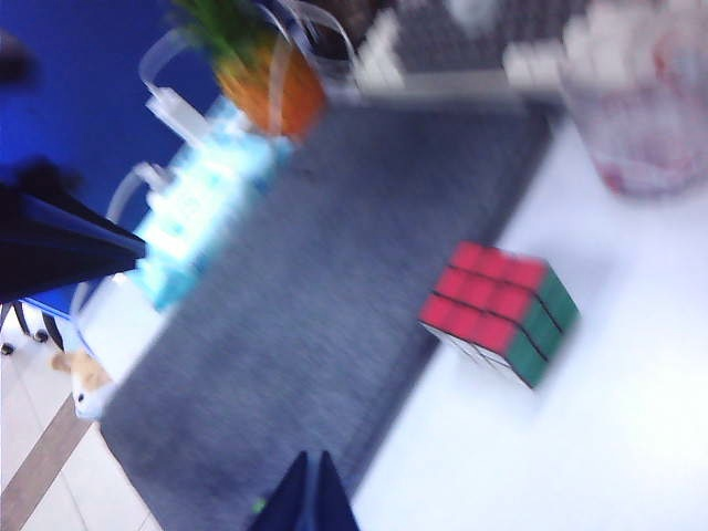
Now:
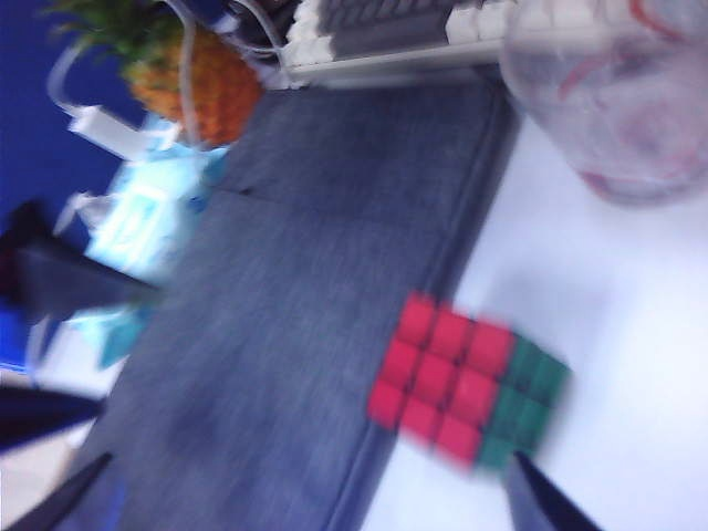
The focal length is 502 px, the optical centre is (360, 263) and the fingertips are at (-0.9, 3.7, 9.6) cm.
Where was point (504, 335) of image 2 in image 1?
[538, 267]
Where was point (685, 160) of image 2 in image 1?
[683, 166]
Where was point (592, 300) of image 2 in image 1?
[602, 266]
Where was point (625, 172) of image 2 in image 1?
[639, 170]
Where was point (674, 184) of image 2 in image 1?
[673, 184]
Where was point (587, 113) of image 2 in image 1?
[617, 124]
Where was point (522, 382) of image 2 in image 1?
[547, 304]
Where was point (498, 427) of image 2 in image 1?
[527, 329]
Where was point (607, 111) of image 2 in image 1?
[631, 126]
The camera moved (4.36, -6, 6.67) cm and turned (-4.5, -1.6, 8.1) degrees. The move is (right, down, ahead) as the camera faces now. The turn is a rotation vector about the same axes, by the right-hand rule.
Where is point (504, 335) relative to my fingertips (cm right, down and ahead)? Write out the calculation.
Same point in image 1: (538, 267)
Lens distortion: small
Corrected for the turn = (538, 267) rotated by (4.5, 1.6, -8.1) degrees = (551, 201)
Shift in y = 201 - 335 = -134 px
Pixels from centre = 201 - 263 = -62 px
Depth = (focal length * move down - pixels from centre * move ahead) / shift = (502 * (-6) - (-62) * 6.67) / (-134) = (-3012 - (-413.54)) / (-134) = -2598.46 / (-134) = 19.4 cm
Right of the camera = (x - centre x) * depth / focal length = (504 - 360) * 19.4 / 502 = 5.6 cm
Down from the camera = (y - centre y) * depth / focal length = (335 - 263) * 19.4 / 502 = 2.8 cm
From the fingertips = (right, down, depth) - fingertips = (5.6, 2.8, 19.4) - (-0.9, 3.7, 9.6) = (6.5, -0.9, 9.8) cm
Between the fingers? no
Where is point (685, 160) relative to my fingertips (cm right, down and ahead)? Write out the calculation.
Same point in image 1: (683, 166)
Lens distortion: small
Corrected for the turn = (683, 166) rotated by (4.5, 1.6, -8.1) degrees = (690, 74)
Shift in y = 74 - 160 = -86 px
Pixels from centre = 74 - 263 = -189 px
Depth = (focal length * move down - pixels from centre * move ahead) / shift = (502 * (-6) - (-189) * 6.67) / (-86) = (-3012 - (-1260.63)) / (-86) = -1751.37 / (-86) = 20.4 cm
Right of the camera = (x - centre x) * depth / focal length = (685 - 360) * 20.4 / 502 = 13.2 cm
Down from the camera = (y - centre y) * depth / focal length = (160 - 263) * 20.4 / 502 = -4.2 cm
From the fingertips = (right, down, depth) - fingertips = (13.2, -4.2, 20.4) - (-0.9, 3.7, 9.6) = (14.1, -7.9, 10.8) cm
Between the fingers? no
